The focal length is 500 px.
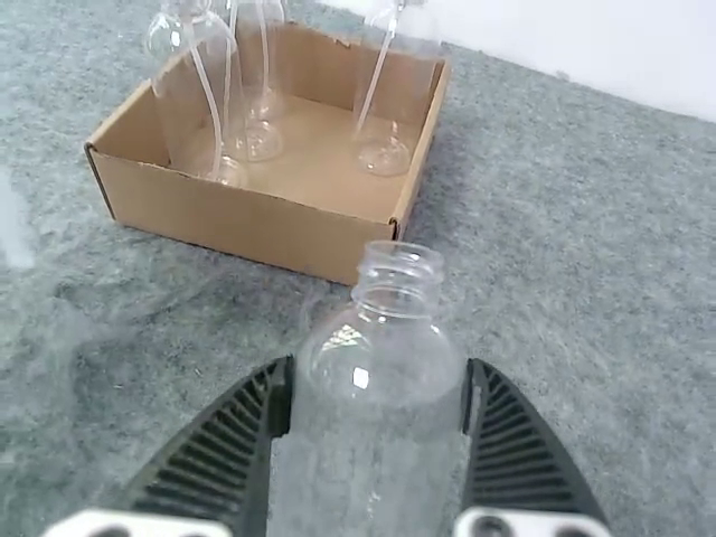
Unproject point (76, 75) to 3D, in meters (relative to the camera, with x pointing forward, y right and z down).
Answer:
(0.352, -0.204, -0.135)

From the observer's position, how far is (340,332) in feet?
0.419

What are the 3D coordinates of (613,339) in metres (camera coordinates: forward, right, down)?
(0.270, 0.131, 0.037)

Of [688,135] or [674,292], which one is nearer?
[674,292]

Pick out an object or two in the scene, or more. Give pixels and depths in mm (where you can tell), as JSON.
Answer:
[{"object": "bottle", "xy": [379, 364]}, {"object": "box", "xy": [251, 231], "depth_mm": 256}]

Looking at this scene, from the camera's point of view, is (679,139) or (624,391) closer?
(624,391)

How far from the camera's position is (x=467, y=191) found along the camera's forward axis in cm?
32.0

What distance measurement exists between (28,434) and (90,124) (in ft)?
0.665

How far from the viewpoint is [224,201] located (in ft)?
0.803

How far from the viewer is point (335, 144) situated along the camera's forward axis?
13.12 inches

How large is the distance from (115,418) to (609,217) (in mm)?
294

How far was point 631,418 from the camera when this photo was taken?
245 mm

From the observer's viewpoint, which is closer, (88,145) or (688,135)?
(88,145)

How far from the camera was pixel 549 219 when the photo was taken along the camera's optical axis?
0.312 m

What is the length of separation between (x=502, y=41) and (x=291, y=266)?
28.9 centimetres

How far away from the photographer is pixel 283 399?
0.120 m

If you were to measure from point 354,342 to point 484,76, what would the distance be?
34.4cm

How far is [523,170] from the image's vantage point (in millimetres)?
338
